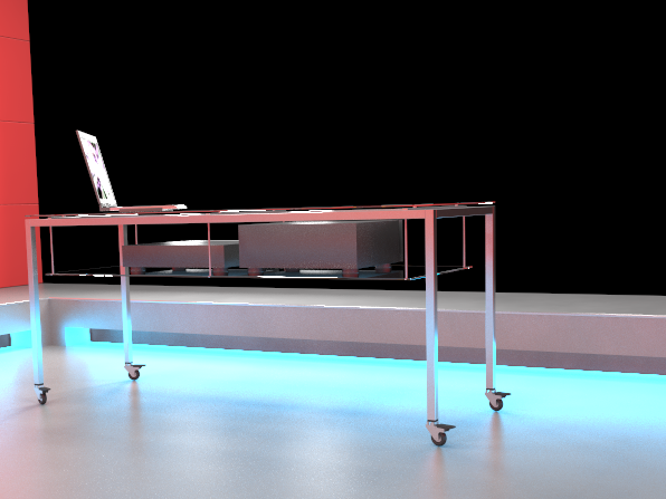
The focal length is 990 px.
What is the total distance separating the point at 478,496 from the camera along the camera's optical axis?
92.4 inches

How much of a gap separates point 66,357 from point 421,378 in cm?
178

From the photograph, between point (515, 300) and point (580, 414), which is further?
point (515, 300)

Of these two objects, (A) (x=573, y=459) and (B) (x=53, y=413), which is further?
(B) (x=53, y=413)

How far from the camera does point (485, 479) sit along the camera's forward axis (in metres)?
2.49

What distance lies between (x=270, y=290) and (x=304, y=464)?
2.62 m

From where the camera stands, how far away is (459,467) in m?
2.61

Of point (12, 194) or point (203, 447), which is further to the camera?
point (12, 194)

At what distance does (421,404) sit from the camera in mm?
3425

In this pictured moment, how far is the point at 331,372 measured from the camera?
162 inches

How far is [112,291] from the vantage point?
5.39 metres

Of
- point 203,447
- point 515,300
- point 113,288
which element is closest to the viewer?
point 203,447

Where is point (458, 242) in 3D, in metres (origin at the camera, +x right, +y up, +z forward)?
(0.61, 0.03, 4.91)

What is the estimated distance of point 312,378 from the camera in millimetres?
3965

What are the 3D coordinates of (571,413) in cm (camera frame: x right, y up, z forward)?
(77, -53, 325)

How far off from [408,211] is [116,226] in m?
3.38

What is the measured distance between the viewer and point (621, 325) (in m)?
3.80

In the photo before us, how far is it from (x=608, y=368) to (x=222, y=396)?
1.56 m

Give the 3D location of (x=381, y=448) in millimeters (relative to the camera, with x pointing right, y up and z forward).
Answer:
(139, -568, 2819)

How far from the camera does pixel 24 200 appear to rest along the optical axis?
6030mm

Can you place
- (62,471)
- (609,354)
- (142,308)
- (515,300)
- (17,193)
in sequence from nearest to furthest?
1. (62,471)
2. (609,354)
3. (515,300)
4. (142,308)
5. (17,193)

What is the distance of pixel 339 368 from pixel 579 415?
124 cm

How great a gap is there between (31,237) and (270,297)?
62.1 inches
